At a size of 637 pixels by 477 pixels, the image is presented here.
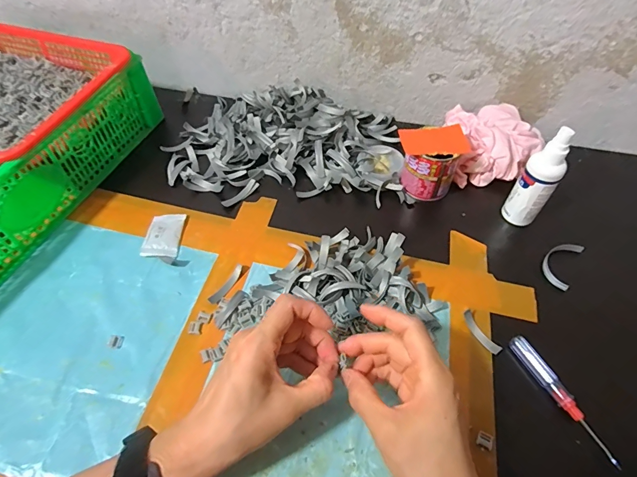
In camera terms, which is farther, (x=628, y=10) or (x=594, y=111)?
(x=594, y=111)

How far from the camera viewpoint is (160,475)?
0.830 ft

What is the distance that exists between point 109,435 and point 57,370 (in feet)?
0.274

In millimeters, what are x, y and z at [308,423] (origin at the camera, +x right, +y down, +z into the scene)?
(-9, 162, 332)

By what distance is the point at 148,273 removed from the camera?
426 mm

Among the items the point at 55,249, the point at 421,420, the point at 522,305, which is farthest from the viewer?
the point at 55,249

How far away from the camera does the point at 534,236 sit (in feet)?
1.507

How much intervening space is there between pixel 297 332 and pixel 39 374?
0.824 ft

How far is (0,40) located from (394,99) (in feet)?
1.924

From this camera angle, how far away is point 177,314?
1.301ft

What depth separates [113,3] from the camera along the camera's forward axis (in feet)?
1.895

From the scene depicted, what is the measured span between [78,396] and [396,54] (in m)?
0.548

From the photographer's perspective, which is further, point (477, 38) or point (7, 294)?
point (477, 38)

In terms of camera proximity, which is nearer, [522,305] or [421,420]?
[421,420]

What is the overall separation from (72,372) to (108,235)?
16.3 cm

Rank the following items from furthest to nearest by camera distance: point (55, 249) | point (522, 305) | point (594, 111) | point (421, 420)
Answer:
1. point (594, 111)
2. point (55, 249)
3. point (522, 305)
4. point (421, 420)

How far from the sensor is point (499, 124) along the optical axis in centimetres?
50.7

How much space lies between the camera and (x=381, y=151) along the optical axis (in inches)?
21.04

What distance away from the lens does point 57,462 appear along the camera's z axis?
31.7cm

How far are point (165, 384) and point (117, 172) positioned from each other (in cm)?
31.8

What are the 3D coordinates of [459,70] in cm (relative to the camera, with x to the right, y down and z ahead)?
(19.8, -23.4, 52.4)

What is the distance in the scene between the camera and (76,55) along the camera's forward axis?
0.542 meters

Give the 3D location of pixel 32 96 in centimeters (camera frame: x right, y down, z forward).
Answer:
(-39.1, -19.5, 53.0)
